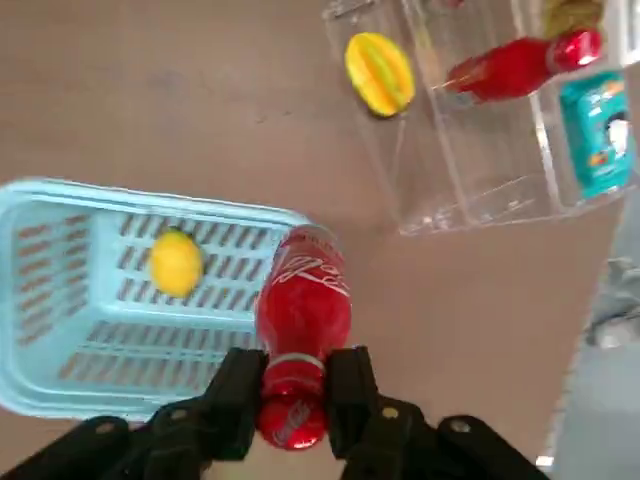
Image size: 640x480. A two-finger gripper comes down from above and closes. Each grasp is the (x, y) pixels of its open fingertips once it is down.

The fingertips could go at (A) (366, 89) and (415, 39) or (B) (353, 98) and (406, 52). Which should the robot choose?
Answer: B

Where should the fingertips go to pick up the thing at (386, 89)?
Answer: [[349, 95], [407, 51]]

